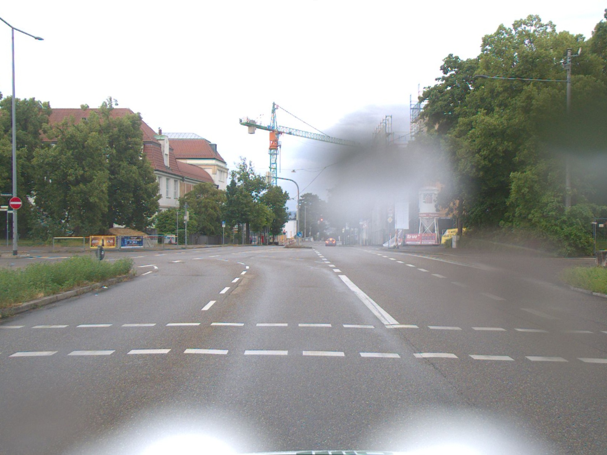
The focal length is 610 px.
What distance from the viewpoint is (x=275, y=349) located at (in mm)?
7770

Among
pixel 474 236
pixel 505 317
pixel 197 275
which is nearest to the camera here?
pixel 505 317

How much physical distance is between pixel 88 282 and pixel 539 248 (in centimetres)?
2557

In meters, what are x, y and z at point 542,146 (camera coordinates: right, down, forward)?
(14.22, -4.57, 36.19)

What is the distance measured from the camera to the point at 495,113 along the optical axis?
1549 inches

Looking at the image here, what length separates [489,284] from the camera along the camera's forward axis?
708 inches

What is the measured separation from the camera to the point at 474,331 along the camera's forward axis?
940 centimetres

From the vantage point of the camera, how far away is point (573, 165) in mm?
36295

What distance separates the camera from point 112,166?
60316 millimetres

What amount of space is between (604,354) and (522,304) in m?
5.53

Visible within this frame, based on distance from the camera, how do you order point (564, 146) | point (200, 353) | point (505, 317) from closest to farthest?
1. point (200, 353)
2. point (505, 317)
3. point (564, 146)

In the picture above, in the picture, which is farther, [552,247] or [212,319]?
[552,247]

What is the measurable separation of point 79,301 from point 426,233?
6064 cm

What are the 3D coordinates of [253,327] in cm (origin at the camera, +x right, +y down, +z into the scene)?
(-77, 147, 943)

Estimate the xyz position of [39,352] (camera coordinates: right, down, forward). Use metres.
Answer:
(-3.19, 1.45, 7.48)

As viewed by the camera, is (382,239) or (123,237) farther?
(382,239)

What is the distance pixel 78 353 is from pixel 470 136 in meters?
33.9

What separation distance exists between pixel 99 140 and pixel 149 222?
1384 cm

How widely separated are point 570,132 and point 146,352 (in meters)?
32.1

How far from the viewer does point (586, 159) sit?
3881 centimetres

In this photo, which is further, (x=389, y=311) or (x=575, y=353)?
(x=389, y=311)

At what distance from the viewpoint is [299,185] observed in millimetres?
54155

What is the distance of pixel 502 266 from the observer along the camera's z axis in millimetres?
26272
